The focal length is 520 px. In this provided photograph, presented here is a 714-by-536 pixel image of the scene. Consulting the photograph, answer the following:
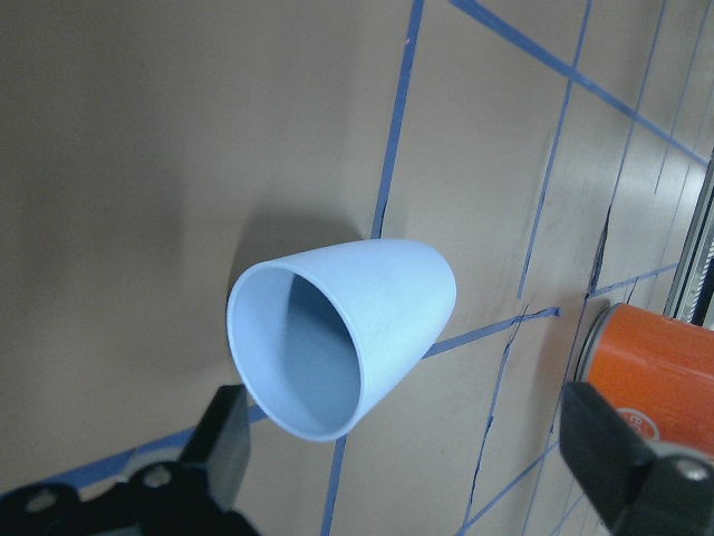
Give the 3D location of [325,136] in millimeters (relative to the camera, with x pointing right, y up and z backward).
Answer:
(-21, 65, -263)

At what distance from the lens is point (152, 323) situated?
0.218 meters

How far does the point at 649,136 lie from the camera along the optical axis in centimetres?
71.7

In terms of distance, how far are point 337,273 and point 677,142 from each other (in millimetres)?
855

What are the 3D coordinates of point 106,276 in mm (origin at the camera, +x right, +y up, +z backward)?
(-99, -4, -198)

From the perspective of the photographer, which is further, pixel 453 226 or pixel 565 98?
pixel 565 98

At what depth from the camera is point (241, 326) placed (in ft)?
0.796

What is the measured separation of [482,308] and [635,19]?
36.7 cm

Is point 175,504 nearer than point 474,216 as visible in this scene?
Yes

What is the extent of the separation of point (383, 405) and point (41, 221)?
26.1cm

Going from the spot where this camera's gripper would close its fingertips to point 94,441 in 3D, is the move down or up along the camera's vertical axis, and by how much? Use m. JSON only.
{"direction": "down", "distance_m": 0.033}

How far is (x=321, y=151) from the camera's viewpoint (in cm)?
26.5

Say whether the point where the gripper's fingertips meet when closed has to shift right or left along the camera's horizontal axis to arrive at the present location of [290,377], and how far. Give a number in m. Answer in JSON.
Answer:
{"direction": "left", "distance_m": 0.048}

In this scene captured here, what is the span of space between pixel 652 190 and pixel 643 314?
0.198 metres

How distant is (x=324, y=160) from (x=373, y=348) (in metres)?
0.108

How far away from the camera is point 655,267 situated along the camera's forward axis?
0.980m

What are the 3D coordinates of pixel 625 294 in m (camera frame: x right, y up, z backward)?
(0.425, -0.046, -0.855)

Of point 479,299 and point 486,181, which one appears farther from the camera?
point 479,299

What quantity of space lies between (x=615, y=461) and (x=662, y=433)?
691mm

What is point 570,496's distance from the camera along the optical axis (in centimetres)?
95.1

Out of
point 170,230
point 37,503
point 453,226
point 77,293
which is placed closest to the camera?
point 37,503

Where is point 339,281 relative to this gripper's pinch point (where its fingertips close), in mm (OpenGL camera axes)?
(-22, 32, -49)

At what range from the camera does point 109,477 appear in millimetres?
222

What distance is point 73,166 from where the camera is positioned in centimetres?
18.0

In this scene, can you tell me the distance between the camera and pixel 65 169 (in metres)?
0.178

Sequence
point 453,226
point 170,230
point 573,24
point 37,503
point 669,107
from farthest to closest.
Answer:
point 669,107, point 573,24, point 453,226, point 170,230, point 37,503

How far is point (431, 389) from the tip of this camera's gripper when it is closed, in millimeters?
275
